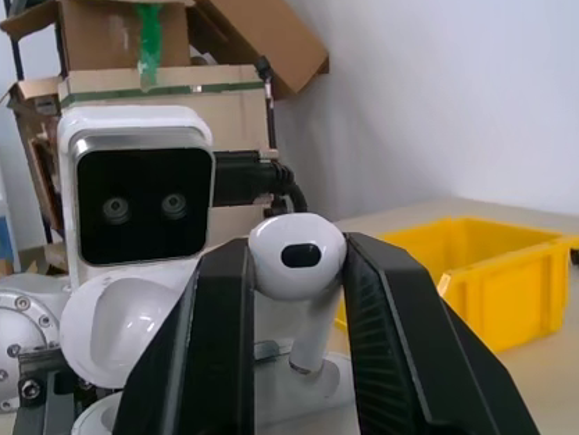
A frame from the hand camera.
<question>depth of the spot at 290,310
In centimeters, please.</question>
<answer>about 9.9 cm</answer>
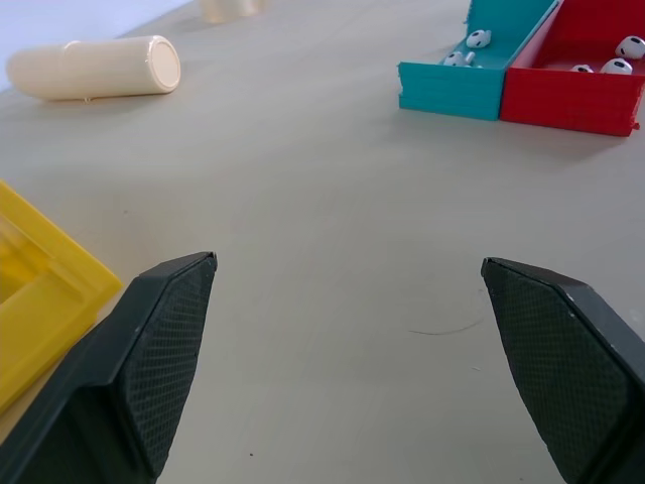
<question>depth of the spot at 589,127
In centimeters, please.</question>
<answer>about 23.7 cm</answer>
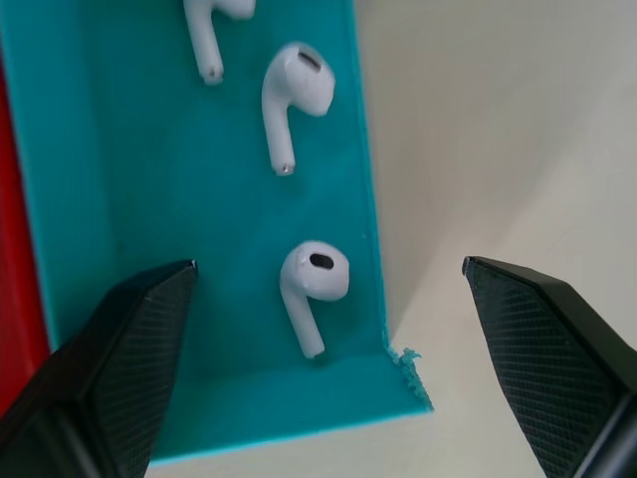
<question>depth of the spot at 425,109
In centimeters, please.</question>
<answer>about 12.1 cm</answer>
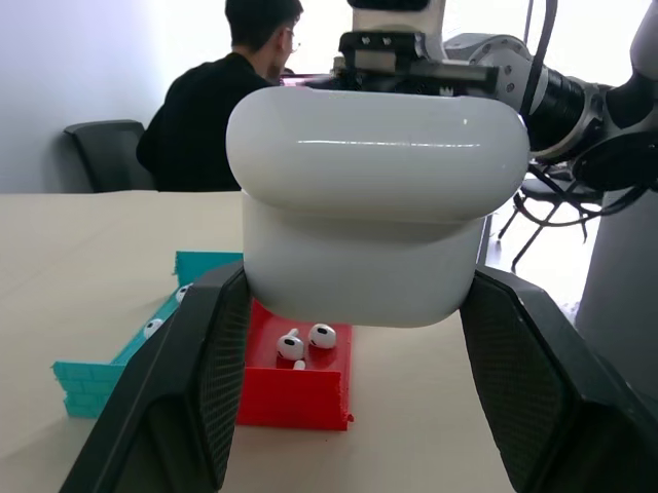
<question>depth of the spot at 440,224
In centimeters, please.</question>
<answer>about 8.0 cm</answer>
